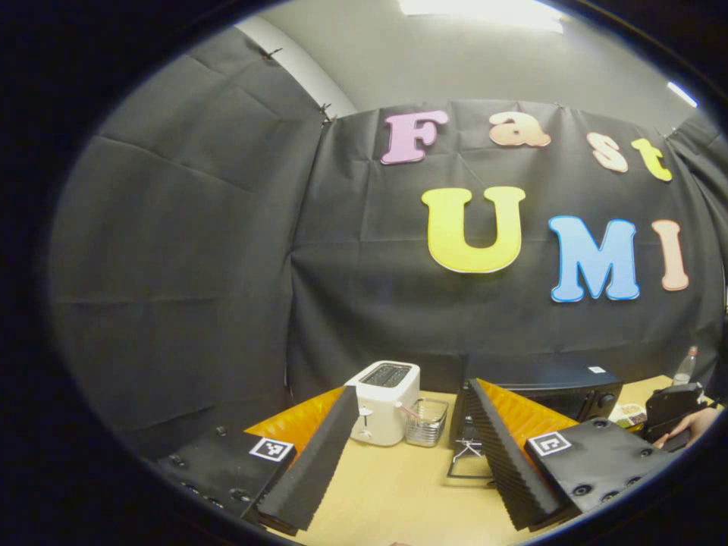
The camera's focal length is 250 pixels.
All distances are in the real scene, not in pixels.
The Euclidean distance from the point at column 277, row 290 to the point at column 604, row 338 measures 44 inches.
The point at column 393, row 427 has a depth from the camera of 16 inches.
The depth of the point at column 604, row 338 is 18 inches.
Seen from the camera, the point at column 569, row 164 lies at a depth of 23 inches.
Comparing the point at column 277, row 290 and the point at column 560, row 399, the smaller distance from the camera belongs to the point at column 560, row 399.
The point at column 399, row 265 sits 31 inches from the camera.
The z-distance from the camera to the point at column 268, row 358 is 29 inches.
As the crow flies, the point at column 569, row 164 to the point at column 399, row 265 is 32 inches.
